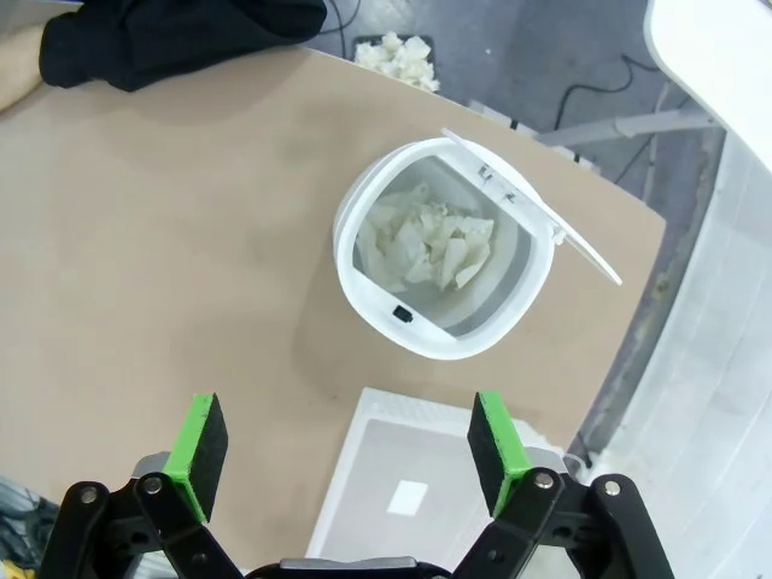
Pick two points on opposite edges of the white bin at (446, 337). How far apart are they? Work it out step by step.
True size ≈ 13.4 cm
Opposite edges: (383, 333), (533, 188)
Apparent size = √((533 - 383)² + (333 - 188)²) = 209 px
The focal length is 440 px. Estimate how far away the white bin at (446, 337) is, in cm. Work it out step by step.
Depth = focal length × true size / apparent size = 440 × 13.4 / 209 = 28.2 cm
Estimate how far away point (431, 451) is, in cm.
46.2
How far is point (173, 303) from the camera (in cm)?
37.9
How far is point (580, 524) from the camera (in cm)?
8.7
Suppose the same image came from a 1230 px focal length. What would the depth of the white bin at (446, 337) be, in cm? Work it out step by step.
Depth = focal length × true size / apparent size = 1230 × 13.4 / 209 = 78.9 cm
